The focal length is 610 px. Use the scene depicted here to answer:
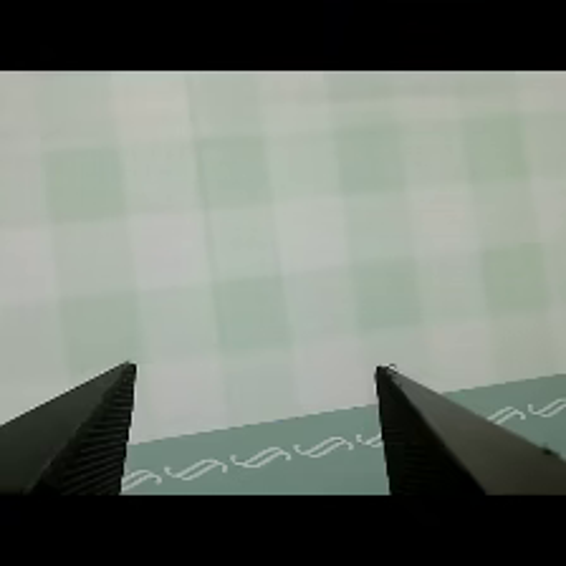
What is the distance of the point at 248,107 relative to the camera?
33.1 cm

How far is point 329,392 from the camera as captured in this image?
0.330 m

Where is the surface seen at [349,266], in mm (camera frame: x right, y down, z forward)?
(48, -15, 336)

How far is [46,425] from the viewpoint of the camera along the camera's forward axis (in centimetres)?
9.1

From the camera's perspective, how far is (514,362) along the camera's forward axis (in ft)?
1.145

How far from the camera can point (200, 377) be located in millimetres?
319

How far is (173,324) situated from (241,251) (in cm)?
5.3

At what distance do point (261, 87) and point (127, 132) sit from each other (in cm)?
7.7

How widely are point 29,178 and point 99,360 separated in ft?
0.327

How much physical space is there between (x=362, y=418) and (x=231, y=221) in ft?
0.424

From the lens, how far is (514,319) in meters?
0.351

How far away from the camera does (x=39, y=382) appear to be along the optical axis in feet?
1.002

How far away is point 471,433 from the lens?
91 millimetres

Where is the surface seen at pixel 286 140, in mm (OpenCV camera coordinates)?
(13, -84, 334)

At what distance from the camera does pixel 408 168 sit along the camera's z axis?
345mm

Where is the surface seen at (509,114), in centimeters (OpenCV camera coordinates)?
(14.4, -10.5, 35.7)

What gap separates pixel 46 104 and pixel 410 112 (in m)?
0.199

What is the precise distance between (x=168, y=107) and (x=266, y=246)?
9.1 centimetres
